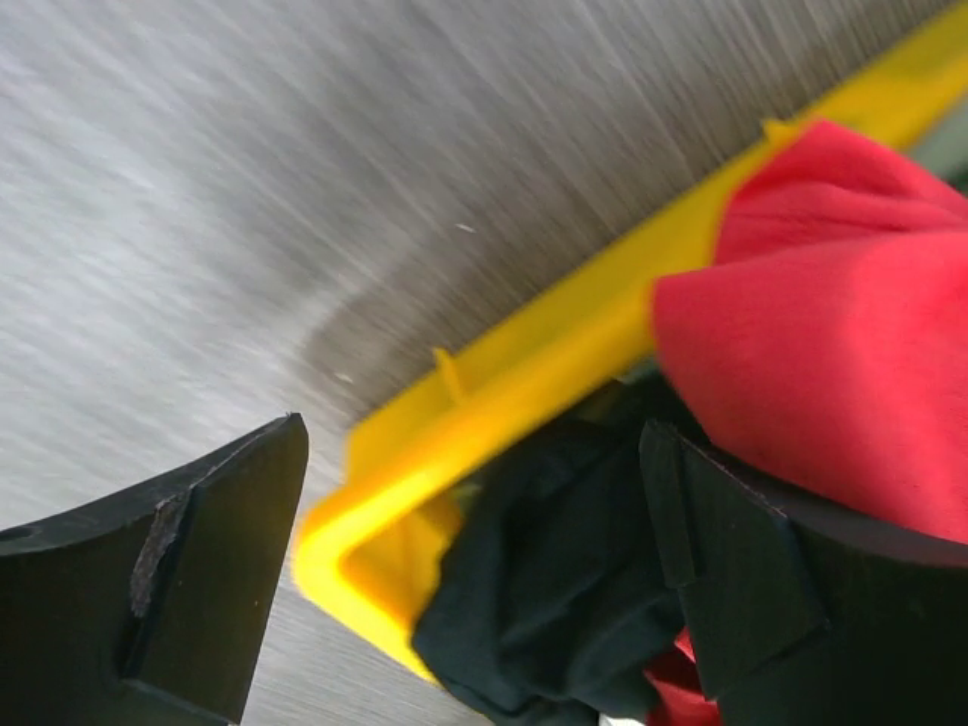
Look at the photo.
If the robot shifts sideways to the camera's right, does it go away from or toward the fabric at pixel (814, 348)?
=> Toward
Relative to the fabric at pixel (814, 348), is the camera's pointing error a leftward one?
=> Yes
